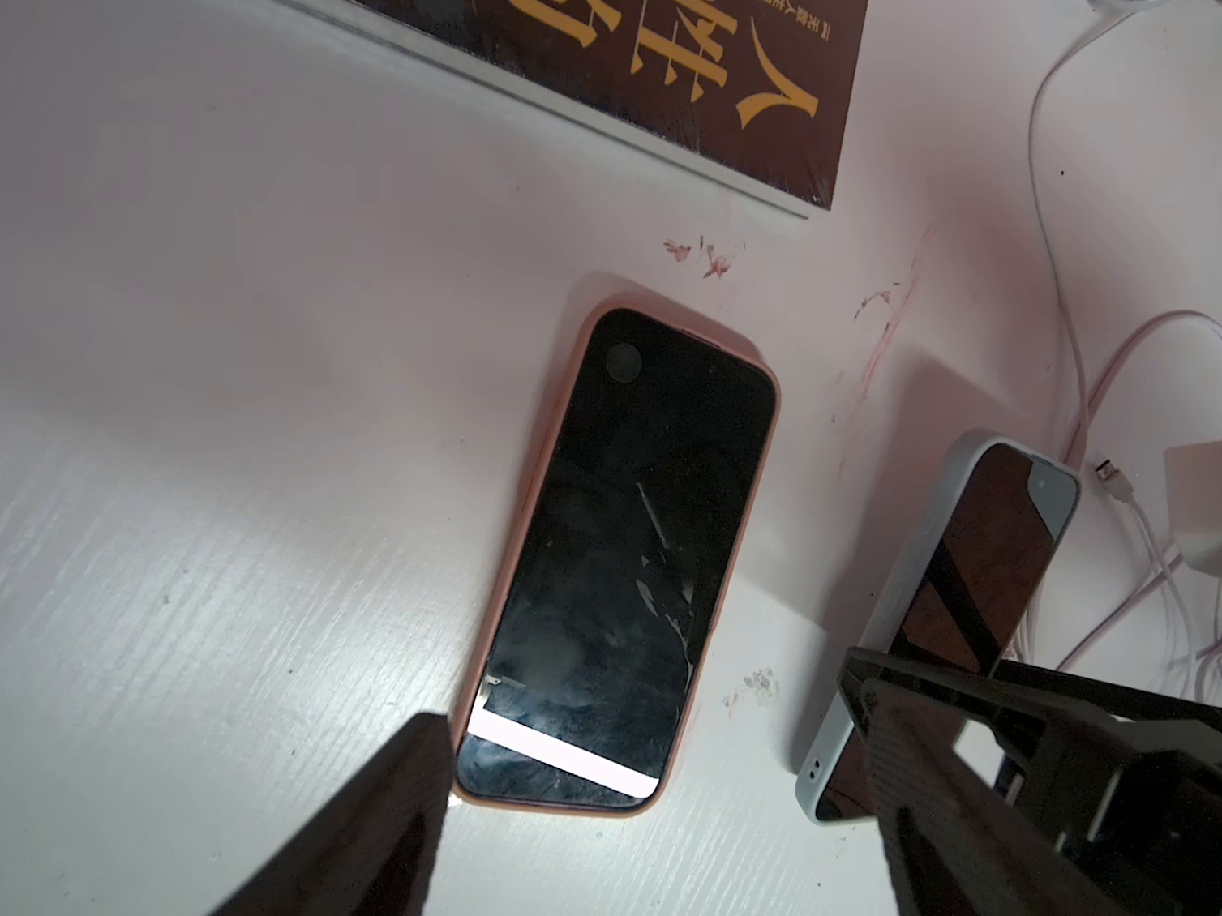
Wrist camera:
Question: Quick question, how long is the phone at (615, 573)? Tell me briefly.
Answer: It's about 155 mm long.

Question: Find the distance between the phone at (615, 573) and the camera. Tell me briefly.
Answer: Estimated at 180 mm.

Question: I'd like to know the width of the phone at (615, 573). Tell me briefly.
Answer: I'd put it at 75 mm.

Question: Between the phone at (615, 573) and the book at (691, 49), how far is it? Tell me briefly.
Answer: Roughly 157 mm in a straight line.

